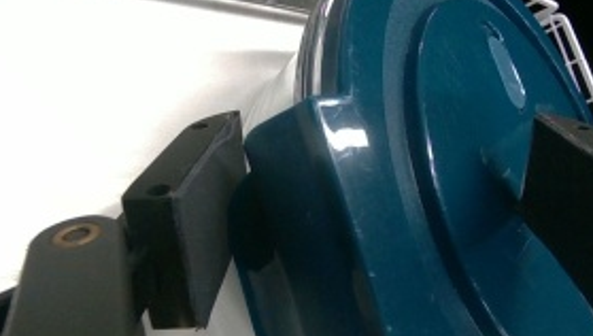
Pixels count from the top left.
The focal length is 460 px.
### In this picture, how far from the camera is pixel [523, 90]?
Around 120 millimetres

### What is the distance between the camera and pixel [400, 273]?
Around 64 millimetres

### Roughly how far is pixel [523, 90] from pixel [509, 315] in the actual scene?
Around 69 millimetres

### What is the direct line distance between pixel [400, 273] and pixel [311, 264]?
Around 13 millimetres

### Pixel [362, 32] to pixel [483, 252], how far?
Around 44 millimetres

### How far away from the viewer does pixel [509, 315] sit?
Around 77 millimetres

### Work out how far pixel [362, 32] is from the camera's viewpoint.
Around 77 millimetres

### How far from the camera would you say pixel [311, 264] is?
Around 69 millimetres

